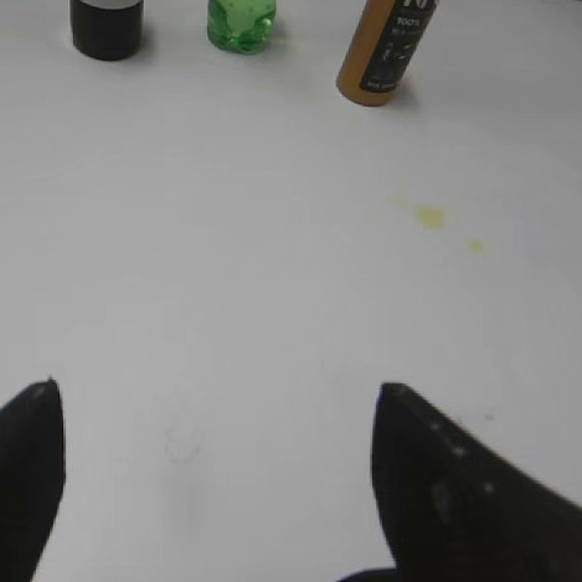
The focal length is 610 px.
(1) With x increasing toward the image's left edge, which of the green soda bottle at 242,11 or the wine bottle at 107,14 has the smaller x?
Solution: the green soda bottle
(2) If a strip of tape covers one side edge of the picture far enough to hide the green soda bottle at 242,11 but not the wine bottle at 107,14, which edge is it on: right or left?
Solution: right
